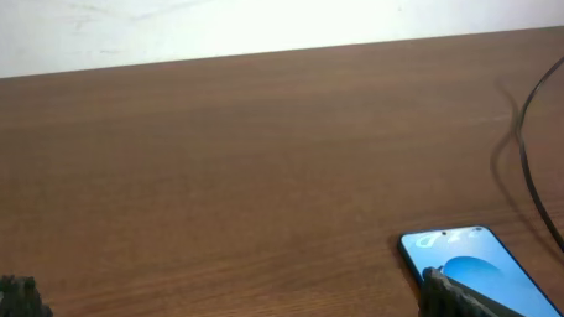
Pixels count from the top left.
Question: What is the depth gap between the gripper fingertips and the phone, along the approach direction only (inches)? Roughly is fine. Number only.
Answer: 6

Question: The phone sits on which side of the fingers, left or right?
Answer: right

